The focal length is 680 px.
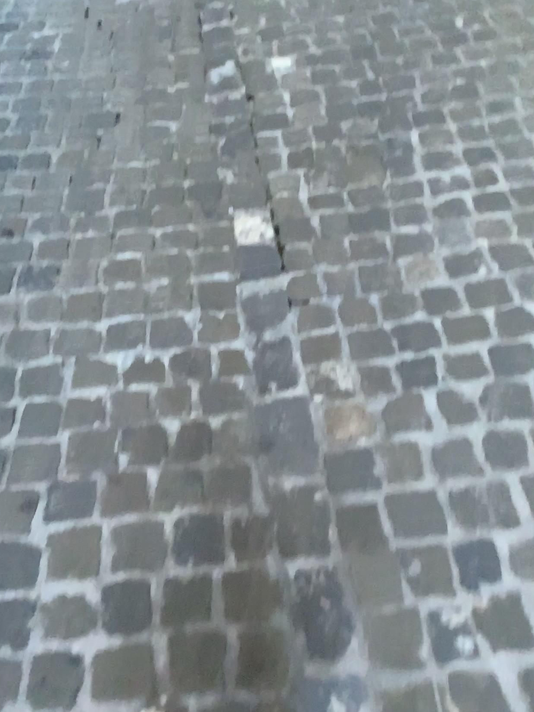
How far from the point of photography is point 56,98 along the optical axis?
232 cm

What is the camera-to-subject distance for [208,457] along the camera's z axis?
1.37m

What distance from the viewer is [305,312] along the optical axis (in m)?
1.61

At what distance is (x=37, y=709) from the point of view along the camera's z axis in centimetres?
108

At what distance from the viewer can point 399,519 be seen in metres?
1.25

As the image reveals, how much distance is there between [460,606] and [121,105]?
189 cm

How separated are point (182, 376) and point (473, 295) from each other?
70cm

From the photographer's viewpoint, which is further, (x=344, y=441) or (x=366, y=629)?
(x=344, y=441)

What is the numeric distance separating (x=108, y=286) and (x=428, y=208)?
0.86m

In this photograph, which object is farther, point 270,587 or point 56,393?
point 56,393

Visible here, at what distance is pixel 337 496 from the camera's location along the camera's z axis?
1296 mm

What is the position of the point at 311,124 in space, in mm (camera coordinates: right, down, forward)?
(141, -723, 2125)

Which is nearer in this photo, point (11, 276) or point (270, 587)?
point (270, 587)

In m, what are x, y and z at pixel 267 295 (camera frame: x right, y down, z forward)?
(0.00, -0.15, 1.66)

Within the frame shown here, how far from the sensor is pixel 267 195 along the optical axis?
75.3 inches

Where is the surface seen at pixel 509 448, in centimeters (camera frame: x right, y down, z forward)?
(47, 18, 131)

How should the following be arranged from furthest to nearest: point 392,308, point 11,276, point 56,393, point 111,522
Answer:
point 11,276, point 392,308, point 56,393, point 111,522

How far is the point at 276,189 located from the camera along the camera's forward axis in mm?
1929

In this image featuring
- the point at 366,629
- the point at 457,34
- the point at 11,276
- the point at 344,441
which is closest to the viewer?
the point at 366,629

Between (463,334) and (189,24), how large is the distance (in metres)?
1.82

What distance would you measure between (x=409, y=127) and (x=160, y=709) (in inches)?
67.0

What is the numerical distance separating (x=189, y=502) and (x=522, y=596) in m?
0.61

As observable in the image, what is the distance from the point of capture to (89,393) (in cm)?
148
